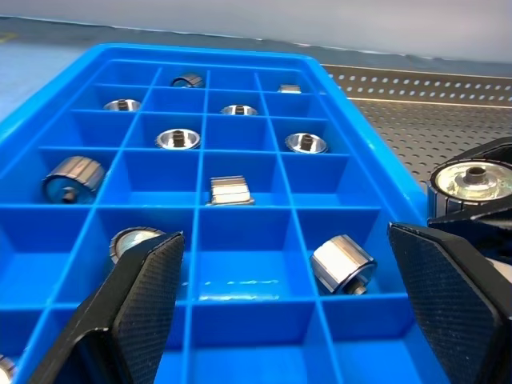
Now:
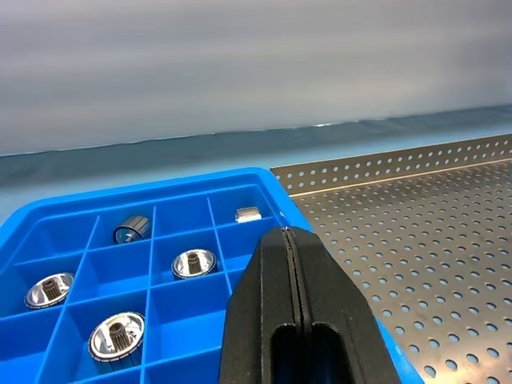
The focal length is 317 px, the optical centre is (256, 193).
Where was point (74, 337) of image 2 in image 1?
[142, 138]
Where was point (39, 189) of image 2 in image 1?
hidden
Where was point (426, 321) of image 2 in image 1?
hidden
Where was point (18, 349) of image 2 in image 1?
[97, 141]
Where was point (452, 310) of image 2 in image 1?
hidden
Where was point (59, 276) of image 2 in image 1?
[129, 101]
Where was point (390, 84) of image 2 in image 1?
[447, 20]
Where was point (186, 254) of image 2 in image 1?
[233, 106]
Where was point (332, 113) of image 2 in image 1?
[380, 40]
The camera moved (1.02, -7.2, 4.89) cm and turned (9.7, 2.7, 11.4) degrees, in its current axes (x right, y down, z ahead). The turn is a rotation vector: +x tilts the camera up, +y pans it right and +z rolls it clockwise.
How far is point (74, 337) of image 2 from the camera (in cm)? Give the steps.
Same point in image 1: (142, 138)
Lens distortion: small
Without the rotation = (142, 138) rotated by (-9.7, -2.7, -11.4) degrees = (123, 217)
Disparity in y = 217 − 337 = -120 px
Pixels from centre = 217 − 193 = 24 px
Depth = (focal length × move down − pixels from centre × move ahead) ÷ disparity = (317 × (-7.2) − 24 × 4.89) ÷ (-120) = (-2282.4 − 117.36) ÷ (-120) = -2399.76 ÷ (-120) = 20.0 cm
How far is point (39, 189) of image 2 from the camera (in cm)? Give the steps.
Same point in image 1: hidden, so can't triangulate
Estimated depth ≈ 44.2 cm
